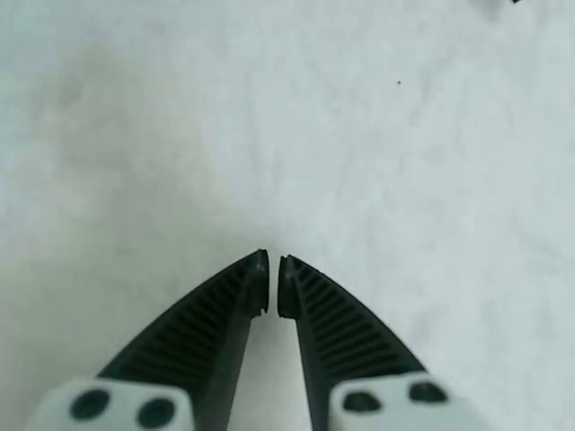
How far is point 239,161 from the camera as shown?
141 mm

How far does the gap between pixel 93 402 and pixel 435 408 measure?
0.199ft

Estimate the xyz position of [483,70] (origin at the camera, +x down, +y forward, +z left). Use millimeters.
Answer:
(-46, 135, -66)

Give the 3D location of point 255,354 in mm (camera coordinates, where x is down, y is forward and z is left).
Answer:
(48, 135, 9)

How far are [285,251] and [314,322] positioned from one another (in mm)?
40

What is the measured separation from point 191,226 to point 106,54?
0.071m

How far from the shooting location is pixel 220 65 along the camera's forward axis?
144 millimetres

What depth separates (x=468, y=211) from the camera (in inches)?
5.20

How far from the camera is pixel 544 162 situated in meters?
0.130

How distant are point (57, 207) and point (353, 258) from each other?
0.345ft

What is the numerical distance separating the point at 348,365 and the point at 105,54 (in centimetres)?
13.4

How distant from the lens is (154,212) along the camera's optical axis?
0.142 metres

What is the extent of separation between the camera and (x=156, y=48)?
0.147 meters

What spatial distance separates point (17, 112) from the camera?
150 mm

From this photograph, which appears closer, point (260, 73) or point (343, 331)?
point (343, 331)

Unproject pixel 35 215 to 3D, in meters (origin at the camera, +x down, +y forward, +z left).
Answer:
(0.002, 0.146, 0.088)

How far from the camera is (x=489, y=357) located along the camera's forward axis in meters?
0.128

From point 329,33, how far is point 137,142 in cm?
7.7

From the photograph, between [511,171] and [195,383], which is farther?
[511,171]

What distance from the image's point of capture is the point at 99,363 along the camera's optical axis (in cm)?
14.0
